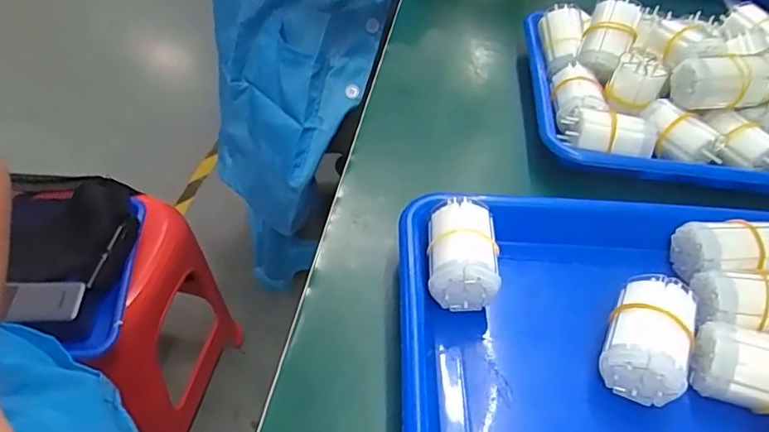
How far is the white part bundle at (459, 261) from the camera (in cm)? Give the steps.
Edges: (462, 197), (467, 311)
Physical size ≈ 6.7 cm
Size in pixels = √((467 - 462)² + (311 - 197)²) = 114 px
Focal length ≈ 550 px
Distance from the camera = focal length × physical size / size in pixels = 550 × 6.7 / 114 = 32.3 cm
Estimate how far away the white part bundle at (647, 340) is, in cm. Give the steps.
Edges: (647, 274), (647, 406)
Physical size ≈ 6.9 cm
Size in pixels = 406 - 274 = 132 px
Distance from the camera = focal length × physical size / size in pixels = 550 × 6.9 / 132 = 28.8 cm
